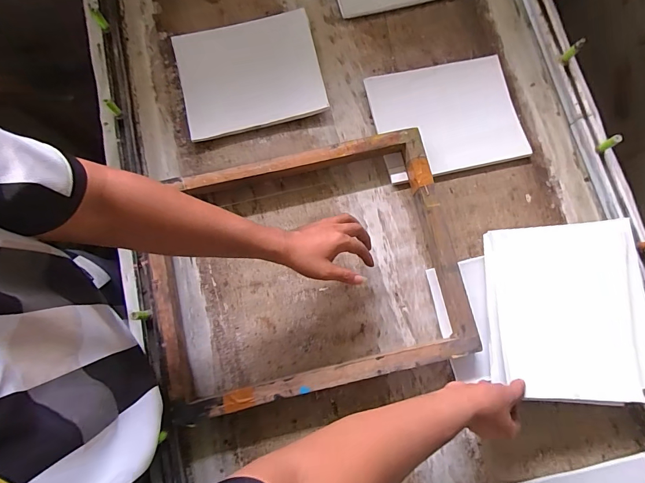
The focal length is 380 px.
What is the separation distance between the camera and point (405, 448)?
0.428 meters

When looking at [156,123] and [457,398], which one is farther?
[156,123]

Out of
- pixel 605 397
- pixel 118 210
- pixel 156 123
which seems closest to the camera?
pixel 118 210

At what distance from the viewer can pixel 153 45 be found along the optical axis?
0.735 m

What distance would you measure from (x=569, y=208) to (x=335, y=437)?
58.0 centimetres

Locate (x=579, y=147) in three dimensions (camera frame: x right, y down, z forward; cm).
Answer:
(47.9, -17.6, 69.9)

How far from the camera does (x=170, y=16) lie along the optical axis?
2.417 ft

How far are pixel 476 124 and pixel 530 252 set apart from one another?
0.814ft

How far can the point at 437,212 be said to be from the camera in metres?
0.645

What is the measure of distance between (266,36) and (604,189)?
0.691 meters

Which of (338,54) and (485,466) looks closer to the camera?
(485,466)

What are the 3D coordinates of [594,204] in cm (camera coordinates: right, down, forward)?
(49.4, -6.8, 68.4)

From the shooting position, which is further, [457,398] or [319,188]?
[319,188]

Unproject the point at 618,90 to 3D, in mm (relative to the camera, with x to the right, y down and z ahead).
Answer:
(792, -404, 1007)

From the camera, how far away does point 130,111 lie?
70.7cm

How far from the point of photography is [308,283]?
65.6 centimetres

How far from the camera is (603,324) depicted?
1.988 ft

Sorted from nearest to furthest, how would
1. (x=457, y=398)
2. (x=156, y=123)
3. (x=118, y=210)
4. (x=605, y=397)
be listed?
(x=118, y=210), (x=457, y=398), (x=605, y=397), (x=156, y=123)

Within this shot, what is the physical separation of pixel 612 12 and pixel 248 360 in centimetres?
123.7

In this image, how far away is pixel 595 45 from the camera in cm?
103.7

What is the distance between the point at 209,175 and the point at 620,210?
2.347 ft

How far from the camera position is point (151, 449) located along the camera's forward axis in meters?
0.409

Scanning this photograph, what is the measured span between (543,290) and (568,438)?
0.239m
